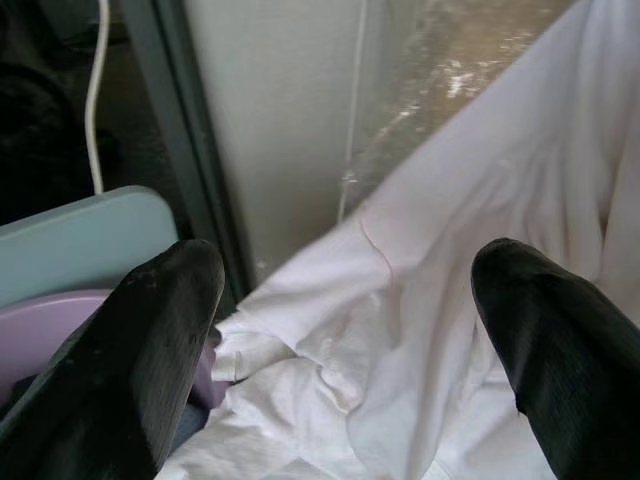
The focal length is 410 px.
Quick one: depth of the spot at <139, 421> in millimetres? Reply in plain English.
Its depth is about 62 millimeters.
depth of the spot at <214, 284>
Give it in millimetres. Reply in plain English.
Close to 101 millimeters.
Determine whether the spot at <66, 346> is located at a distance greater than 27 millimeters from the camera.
yes
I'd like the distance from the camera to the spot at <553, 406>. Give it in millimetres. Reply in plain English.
It's roughly 71 millimeters from the lens.
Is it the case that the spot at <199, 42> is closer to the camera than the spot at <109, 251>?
no
